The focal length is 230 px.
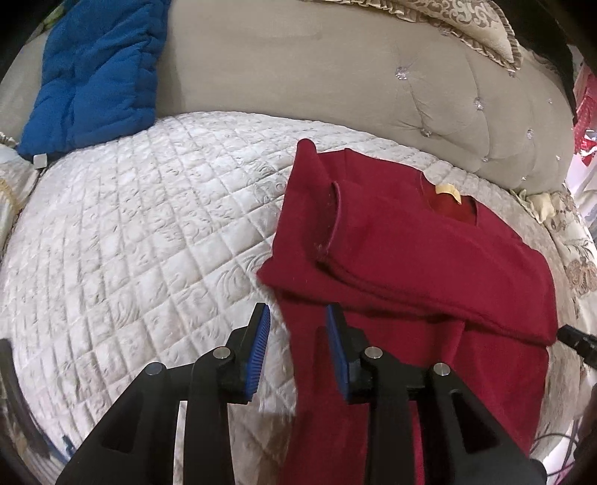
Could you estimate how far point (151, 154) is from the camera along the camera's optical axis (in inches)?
10.23

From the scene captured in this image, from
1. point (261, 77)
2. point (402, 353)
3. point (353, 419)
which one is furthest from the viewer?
point (261, 77)

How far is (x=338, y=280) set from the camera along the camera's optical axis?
155mm

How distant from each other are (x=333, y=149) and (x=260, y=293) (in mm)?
224

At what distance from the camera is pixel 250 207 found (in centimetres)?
22.1

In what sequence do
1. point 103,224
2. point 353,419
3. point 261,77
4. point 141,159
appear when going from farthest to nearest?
point 261,77 > point 141,159 > point 103,224 > point 353,419

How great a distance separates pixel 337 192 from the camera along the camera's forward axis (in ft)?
0.553

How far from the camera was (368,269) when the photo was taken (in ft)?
0.519

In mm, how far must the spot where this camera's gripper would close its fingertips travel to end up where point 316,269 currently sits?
38

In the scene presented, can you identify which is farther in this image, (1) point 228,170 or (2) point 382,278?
(1) point 228,170

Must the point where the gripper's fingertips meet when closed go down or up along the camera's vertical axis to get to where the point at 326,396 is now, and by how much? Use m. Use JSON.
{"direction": "down", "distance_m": 0.060}

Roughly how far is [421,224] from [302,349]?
15.5 cm

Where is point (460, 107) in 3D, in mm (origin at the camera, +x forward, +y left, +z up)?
(268, -287, 252)

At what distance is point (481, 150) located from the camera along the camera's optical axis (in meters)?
0.316

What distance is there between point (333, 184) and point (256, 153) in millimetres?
148

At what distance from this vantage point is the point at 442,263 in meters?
0.171

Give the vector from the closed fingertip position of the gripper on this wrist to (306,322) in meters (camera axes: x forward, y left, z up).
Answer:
(0.021, -0.006, -0.015)

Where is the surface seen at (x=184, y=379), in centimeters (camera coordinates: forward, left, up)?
(6.3, 3.9, -4.5)

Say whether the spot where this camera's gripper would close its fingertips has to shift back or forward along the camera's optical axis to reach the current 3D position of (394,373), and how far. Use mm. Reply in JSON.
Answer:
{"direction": "back", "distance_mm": 68}

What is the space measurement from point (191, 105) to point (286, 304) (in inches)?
17.92

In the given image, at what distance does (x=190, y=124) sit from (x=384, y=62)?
34.1cm

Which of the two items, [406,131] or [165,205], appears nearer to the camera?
[165,205]

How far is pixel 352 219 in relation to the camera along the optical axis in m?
0.165

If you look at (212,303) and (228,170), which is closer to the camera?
(212,303)

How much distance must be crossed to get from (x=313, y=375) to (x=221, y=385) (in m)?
0.088

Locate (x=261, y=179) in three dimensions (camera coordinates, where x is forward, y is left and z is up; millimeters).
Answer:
(247, 41, 79)

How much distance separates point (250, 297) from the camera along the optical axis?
0.170m
